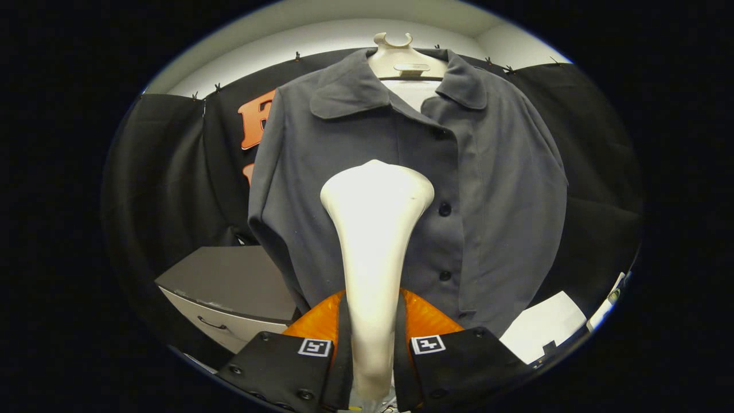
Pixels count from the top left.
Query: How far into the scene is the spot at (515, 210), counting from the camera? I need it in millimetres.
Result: 189 millimetres
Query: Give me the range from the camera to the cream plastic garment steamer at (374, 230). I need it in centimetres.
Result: 12.5 centimetres
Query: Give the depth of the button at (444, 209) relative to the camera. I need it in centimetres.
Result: 19.2 centimetres
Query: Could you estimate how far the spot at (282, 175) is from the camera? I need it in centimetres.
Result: 18.0 centimetres
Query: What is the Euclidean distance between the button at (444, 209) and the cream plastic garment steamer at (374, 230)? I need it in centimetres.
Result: 10.4 centimetres
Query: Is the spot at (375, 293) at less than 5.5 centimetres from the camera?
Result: No
